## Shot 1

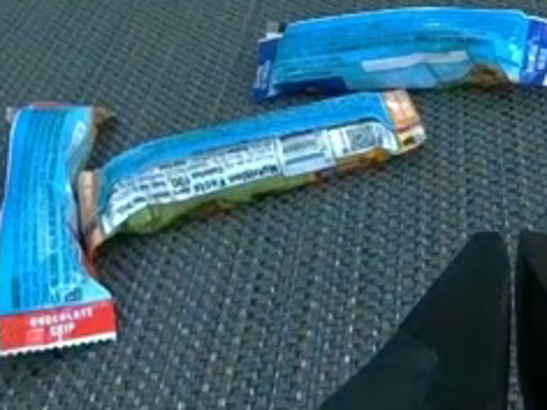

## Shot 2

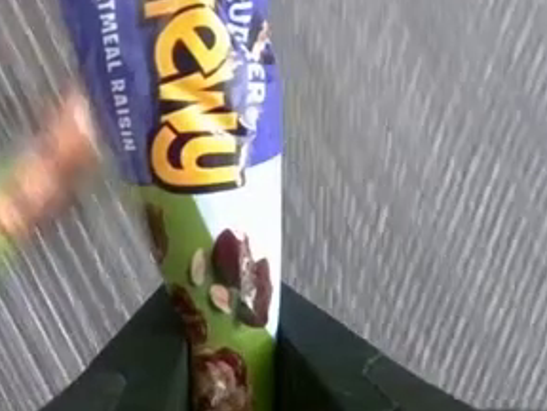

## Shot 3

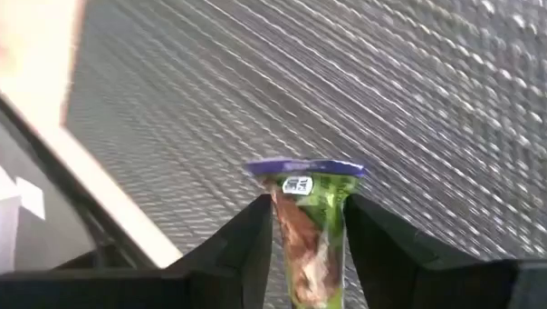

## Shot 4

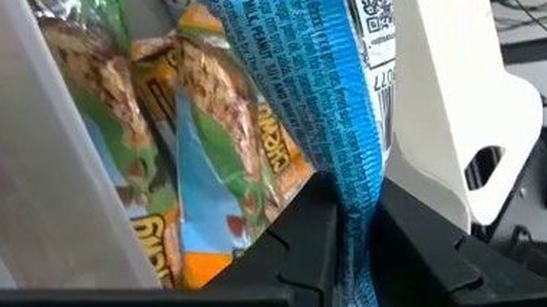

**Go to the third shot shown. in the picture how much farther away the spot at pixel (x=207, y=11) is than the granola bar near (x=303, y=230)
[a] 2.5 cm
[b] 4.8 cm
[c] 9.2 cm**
[b] 4.8 cm

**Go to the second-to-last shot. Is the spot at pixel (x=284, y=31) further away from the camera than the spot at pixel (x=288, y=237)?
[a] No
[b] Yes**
[b] Yes

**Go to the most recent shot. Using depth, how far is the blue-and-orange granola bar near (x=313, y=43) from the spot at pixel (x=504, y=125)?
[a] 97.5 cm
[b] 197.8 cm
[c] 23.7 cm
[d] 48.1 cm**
[c] 23.7 cm

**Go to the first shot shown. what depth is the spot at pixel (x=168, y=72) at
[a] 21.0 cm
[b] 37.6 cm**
[b] 37.6 cm

